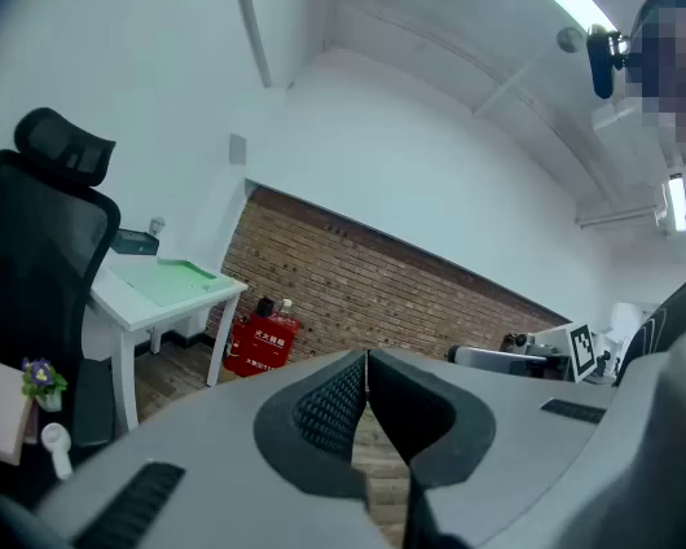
depth reading for pixel x=192, y=356 ... 1.29 m.
depth reading for pixel x=373, y=115 ... 1.31 m.
depth at pixel x=325, y=207 ... 1.37 m.
pixel x=276, y=334 distance from lens ... 1.34 m.
pixel x=373, y=115 ↔ pixel x=241, y=342 distance ... 2.07 m.
camera-to-pixel x=414, y=345 distance ... 1.64 m.
pixel x=192, y=356–pixel x=414, y=345 distance ... 1.84 m.
estimated depth of pixel x=241, y=342 ... 1.35 m.
